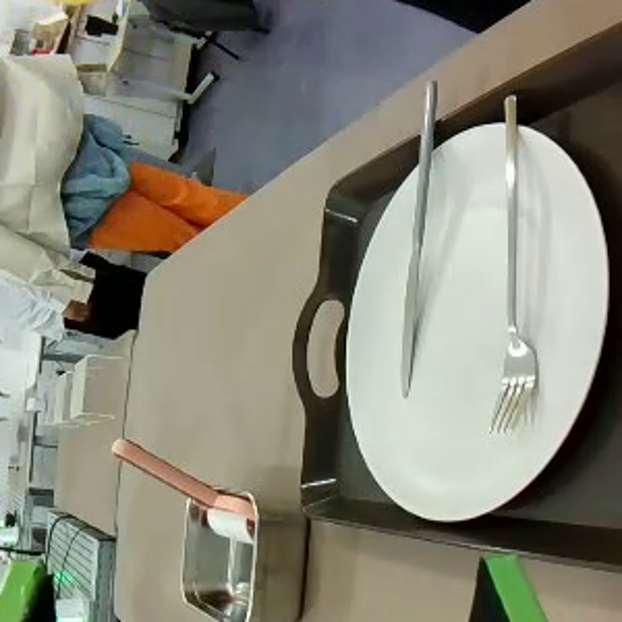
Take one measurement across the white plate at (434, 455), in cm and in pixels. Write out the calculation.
Real span ≈ 22.1 cm
Edge pixels: (441, 519), (503, 178)
Span in the image = √((503 - 441)² + (519 - 178)²) = 347 px
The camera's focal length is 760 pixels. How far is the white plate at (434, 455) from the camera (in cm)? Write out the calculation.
Depth = focal length × real span / span in the image = 760 × 22.1 / 347 = 48.4 cm
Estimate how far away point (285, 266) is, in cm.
79.1
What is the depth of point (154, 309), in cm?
123.0
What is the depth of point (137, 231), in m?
2.204
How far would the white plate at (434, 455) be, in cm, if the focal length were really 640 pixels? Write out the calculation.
Depth = focal length × real span / span in the image = 640 × 22.1 / 347 = 40.8 cm
